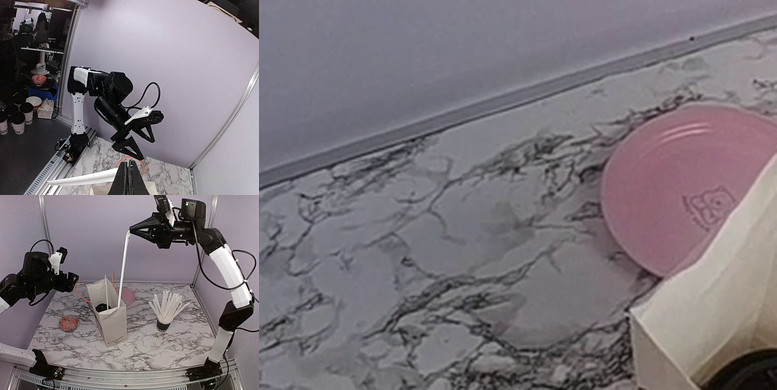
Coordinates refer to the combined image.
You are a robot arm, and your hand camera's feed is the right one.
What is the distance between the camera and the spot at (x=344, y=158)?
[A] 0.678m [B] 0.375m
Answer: [A]
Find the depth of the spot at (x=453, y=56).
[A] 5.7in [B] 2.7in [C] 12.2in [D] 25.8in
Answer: [D]
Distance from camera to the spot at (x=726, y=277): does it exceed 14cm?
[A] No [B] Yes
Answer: [B]
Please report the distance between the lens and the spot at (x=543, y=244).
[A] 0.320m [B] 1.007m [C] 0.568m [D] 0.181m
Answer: [C]
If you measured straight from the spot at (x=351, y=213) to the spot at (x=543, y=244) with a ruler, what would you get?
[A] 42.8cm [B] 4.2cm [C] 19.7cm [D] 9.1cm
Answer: [C]
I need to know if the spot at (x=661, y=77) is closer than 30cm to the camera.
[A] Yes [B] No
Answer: [B]
